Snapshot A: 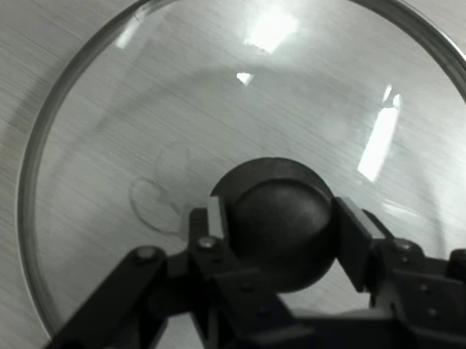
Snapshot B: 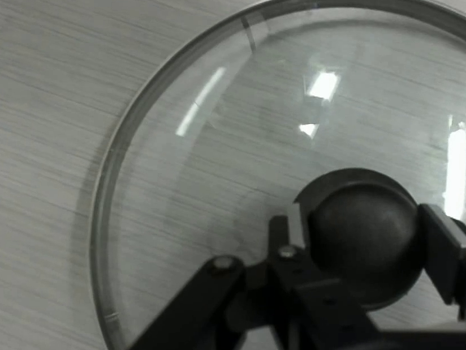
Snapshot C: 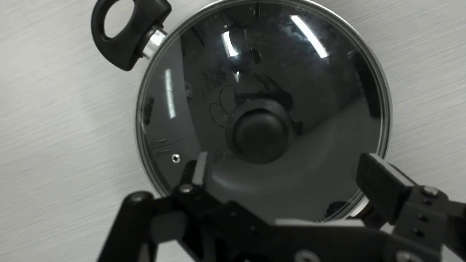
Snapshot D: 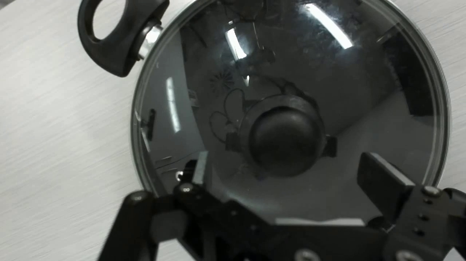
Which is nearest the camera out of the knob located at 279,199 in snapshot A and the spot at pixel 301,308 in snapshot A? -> knob located at 279,199 in snapshot A
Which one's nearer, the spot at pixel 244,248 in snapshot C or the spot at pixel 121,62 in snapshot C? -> spot at pixel 244,248 in snapshot C
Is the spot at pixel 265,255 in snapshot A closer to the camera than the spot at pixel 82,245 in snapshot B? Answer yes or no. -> yes
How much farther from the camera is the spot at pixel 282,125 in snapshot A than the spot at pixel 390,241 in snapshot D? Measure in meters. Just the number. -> 0.164
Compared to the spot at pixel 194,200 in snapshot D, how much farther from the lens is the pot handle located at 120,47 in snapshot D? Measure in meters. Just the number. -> 0.128
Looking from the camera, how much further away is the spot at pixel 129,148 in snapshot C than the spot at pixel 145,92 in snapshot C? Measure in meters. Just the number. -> 0.129
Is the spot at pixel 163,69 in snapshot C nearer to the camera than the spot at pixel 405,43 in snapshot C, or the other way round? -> spot at pixel 163,69 in snapshot C
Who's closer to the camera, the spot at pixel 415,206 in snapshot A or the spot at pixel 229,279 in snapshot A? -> spot at pixel 229,279 in snapshot A
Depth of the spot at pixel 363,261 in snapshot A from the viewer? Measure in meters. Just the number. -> 0.139
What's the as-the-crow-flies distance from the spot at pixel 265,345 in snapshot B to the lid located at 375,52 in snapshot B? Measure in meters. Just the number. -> 0.167
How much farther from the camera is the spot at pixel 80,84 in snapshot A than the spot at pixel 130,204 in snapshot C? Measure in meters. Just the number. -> 0.136
